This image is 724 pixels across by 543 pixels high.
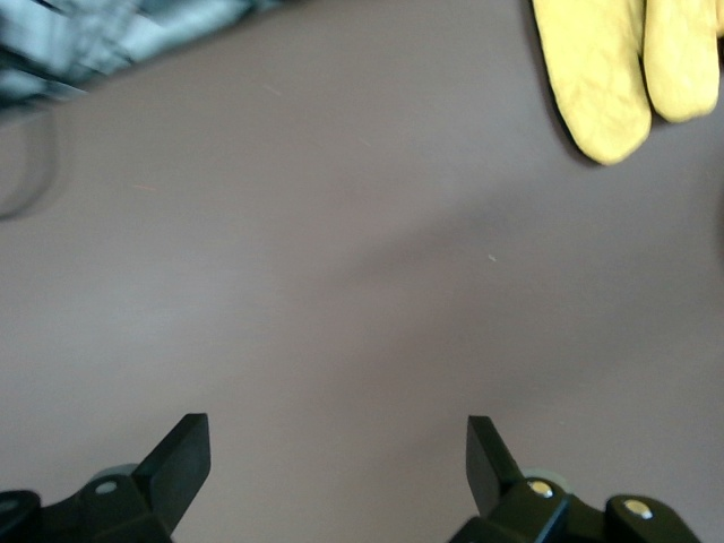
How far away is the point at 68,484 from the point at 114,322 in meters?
0.166

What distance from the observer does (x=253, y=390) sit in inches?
17.22

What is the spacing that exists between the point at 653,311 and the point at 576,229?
13.5cm

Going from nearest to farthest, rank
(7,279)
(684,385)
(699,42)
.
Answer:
(7,279) < (699,42) < (684,385)

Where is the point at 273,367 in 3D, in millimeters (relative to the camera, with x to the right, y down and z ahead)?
(-92, 91, 438)

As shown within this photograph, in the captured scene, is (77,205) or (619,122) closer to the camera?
(77,205)

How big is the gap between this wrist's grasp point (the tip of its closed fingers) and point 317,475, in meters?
0.325

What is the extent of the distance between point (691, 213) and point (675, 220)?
2.1 cm

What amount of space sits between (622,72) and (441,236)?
0.820 feet

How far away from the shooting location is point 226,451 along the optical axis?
43.9cm

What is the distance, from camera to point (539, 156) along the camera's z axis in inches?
17.95

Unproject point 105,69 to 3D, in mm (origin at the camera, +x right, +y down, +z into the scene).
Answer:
(-236, -188, 395)

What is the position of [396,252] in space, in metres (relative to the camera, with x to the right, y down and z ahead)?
(0.031, -0.024, 0.445)

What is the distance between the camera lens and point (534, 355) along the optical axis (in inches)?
18.67

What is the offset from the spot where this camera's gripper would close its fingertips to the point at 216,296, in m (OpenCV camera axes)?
(-0.134, -0.042, 0.261)

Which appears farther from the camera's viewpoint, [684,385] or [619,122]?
[684,385]

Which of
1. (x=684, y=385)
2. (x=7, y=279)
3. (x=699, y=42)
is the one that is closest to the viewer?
(x=7, y=279)

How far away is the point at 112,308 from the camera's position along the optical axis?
414 millimetres

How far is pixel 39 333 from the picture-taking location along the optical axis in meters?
0.407

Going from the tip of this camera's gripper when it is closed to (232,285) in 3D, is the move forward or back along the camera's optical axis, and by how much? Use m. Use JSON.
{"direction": "forward", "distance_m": 0.262}

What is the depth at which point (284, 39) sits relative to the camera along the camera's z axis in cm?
41.4

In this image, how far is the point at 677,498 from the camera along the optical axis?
0.515m

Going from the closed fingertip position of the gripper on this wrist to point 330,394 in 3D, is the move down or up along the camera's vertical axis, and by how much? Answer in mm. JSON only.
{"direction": "down", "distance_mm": 58}

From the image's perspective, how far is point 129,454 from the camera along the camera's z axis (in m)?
0.427

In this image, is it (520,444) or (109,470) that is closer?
(109,470)

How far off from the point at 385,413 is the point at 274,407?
114 millimetres

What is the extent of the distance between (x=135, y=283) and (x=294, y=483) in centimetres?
25.6
